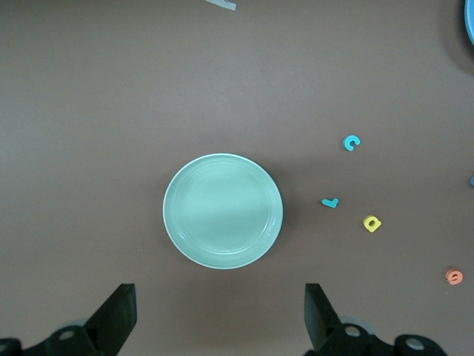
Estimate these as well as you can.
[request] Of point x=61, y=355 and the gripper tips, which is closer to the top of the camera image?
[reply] the gripper tips
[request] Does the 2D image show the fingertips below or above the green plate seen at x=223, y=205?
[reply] below
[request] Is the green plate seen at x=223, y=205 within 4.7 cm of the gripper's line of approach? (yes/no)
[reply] yes
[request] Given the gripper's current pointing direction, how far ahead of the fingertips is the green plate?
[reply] 32.9 cm
